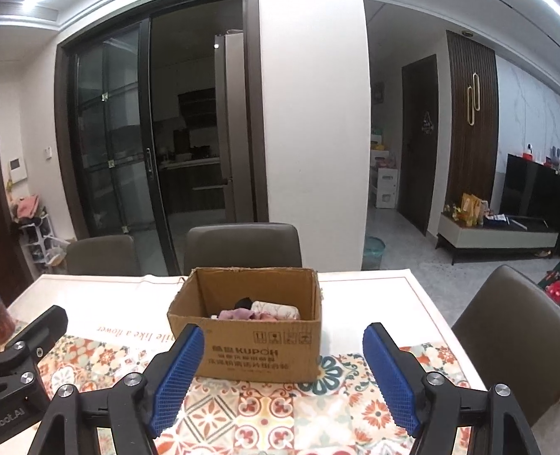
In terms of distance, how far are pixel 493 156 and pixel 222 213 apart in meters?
3.412

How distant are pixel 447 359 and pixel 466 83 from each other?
2.596 m

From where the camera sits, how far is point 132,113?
1.388 metres

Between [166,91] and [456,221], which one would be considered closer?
[456,221]

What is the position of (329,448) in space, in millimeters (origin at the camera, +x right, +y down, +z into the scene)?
(71, 312, 262)

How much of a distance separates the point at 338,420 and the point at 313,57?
4.959 feet

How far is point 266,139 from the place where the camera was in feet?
4.488

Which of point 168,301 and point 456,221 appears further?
point 456,221

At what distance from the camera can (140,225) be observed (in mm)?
1708

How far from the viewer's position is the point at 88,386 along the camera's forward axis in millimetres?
337

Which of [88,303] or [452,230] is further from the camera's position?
[452,230]

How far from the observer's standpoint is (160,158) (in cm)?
352.3

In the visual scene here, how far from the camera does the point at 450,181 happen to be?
2118 millimetres

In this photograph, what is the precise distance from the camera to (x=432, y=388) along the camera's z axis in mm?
63

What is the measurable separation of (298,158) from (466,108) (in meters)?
1.891

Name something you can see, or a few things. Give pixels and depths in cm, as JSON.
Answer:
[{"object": "box", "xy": [246, 345], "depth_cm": 34.8}]

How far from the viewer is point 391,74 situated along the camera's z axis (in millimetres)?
3076

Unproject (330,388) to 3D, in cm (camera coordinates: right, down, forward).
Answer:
(8.6, 26.9, 36.8)
